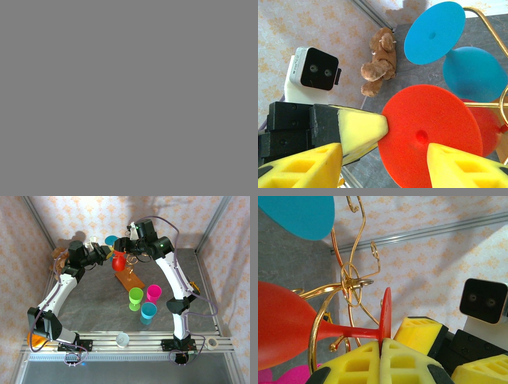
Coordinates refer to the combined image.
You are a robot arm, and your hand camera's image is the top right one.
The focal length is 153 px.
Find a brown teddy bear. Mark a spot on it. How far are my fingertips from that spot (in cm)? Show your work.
Where the fingertips would meet: pixel (385, 150), depth ≈ 9.3 cm
Brown teddy bear: pixel (381, 58), depth ≈ 58.5 cm
Forward = object depth − fingertip depth = 58.5 − 9.3 = 49.2 cm
Right of the fingertips ≈ -1.3 cm
Down from the fingertips ≈ -16.4 cm
Total distance = √(forward² + right² + down²) = √(49.2² + (-1.3)² + (-16.4)²) = 51.9 cm
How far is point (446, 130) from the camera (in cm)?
9.1
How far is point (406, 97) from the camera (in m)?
0.11
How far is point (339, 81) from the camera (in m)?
0.69
